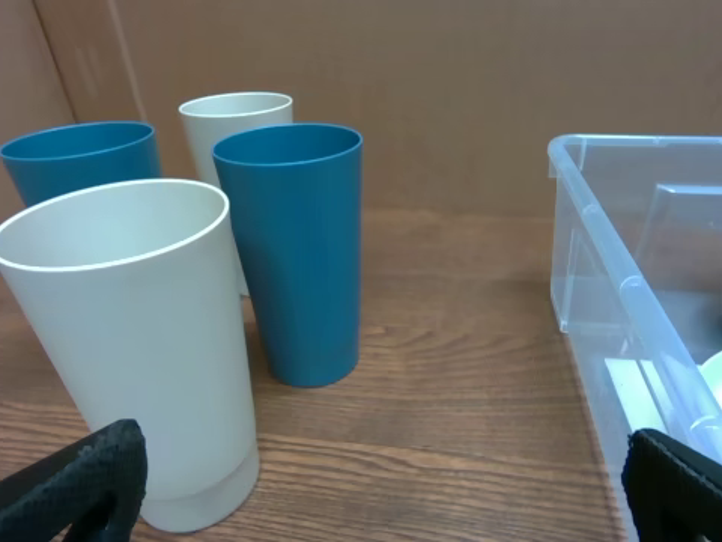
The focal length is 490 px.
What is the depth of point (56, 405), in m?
0.338
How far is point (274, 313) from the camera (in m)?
0.316
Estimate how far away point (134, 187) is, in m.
0.237
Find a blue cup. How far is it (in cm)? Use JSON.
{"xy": [289, 247], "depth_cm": 28.3}
